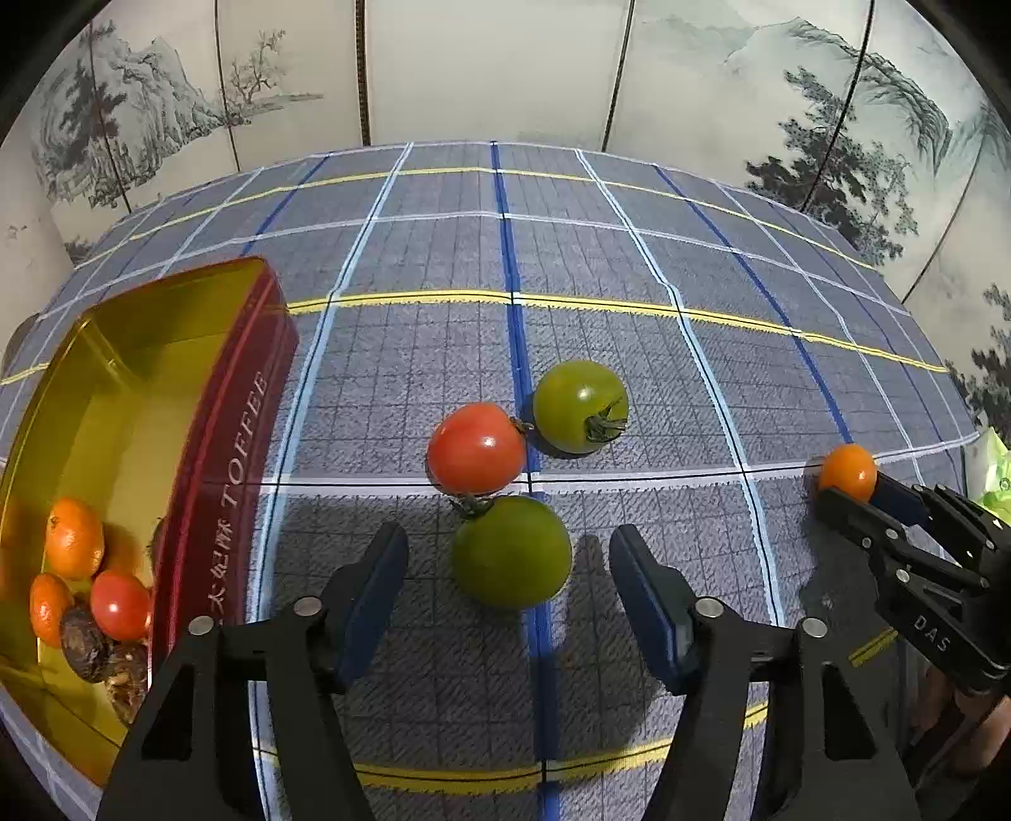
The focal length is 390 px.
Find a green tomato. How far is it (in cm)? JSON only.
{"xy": [581, 400], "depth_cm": 13.5}
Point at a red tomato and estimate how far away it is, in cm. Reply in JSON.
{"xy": [475, 448], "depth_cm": 12.7}
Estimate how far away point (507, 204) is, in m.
0.278
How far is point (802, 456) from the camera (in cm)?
16.6
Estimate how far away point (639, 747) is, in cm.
9.4
